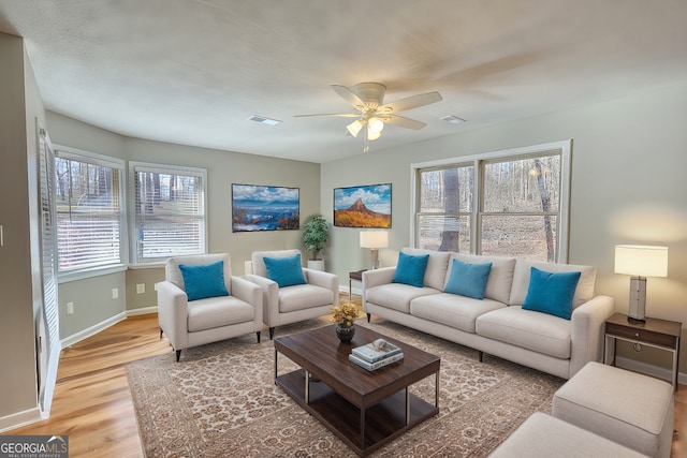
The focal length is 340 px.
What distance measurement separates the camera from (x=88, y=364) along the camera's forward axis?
10.5ft

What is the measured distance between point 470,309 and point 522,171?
6.13 ft

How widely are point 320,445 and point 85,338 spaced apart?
330cm

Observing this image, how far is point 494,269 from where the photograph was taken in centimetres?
379

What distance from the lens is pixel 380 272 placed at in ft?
14.8

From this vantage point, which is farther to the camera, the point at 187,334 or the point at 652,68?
the point at 187,334

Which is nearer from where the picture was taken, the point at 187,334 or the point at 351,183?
the point at 187,334

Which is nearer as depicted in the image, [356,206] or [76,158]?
[76,158]

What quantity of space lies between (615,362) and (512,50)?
3.02m

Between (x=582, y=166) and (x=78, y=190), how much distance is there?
5575 millimetres

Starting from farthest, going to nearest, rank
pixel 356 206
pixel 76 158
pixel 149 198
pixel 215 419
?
1. pixel 356 206
2. pixel 149 198
3. pixel 76 158
4. pixel 215 419

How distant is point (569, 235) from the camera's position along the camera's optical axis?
3.54 metres

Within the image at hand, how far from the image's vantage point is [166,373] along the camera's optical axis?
9.77 ft

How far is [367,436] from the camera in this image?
2.08m

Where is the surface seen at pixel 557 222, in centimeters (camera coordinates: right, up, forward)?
(234, 7, 368)

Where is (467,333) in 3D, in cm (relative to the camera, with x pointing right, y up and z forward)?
(122, -102, 331)

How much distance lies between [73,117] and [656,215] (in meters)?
5.95

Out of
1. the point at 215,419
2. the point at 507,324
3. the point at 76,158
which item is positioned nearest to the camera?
the point at 215,419

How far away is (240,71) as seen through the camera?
2.59 metres

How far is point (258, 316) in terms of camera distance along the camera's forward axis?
365 centimetres

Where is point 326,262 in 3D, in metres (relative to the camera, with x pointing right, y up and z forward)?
(-0.33, -0.66, 6.71)

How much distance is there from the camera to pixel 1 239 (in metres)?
2.17

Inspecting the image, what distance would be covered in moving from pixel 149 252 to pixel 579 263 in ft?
17.8
